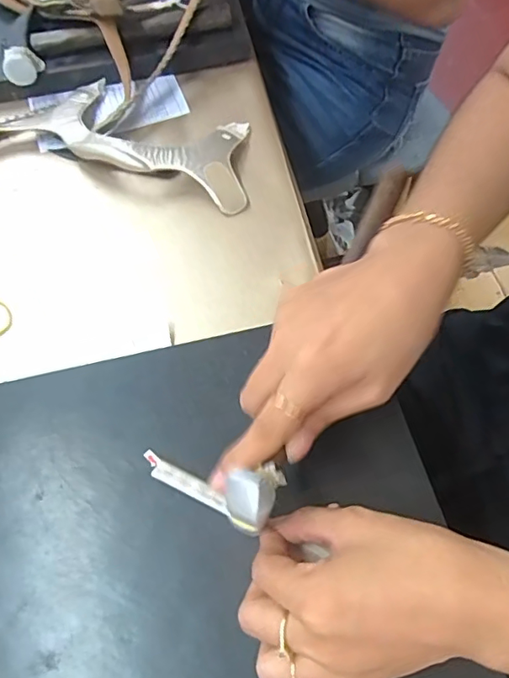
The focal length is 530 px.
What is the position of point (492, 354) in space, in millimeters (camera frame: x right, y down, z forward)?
(202, 14, 437)

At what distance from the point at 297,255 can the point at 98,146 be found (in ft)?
0.633

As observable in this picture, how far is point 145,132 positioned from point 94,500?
1.139ft

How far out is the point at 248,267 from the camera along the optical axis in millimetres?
425

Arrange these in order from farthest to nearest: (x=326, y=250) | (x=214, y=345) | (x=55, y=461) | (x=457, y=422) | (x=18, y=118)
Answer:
(x=326, y=250) > (x=18, y=118) > (x=457, y=422) > (x=214, y=345) > (x=55, y=461)

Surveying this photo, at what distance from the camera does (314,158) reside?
0.686m

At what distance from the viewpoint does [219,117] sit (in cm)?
51.5

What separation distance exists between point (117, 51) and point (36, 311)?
0.262 meters

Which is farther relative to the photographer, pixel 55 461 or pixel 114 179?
pixel 114 179

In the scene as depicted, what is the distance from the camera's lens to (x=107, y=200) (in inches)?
18.59

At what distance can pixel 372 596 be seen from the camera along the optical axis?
0.721 feet

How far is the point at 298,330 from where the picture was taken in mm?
268

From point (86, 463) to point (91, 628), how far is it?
0.304ft

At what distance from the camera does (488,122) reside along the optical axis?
0.334m

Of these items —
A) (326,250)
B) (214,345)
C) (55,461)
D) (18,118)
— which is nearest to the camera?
(55,461)

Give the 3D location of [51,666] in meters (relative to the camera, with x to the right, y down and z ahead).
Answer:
(-0.106, 0.174, 0.277)

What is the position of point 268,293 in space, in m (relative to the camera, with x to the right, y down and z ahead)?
(0.012, -0.035, 0.413)

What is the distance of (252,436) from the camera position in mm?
266

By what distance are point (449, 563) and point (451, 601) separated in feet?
0.051

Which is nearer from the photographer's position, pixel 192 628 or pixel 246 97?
pixel 192 628

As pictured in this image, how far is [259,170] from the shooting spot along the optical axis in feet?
1.594

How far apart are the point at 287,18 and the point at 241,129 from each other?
252 millimetres

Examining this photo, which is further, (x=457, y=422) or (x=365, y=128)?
(x=365, y=128)
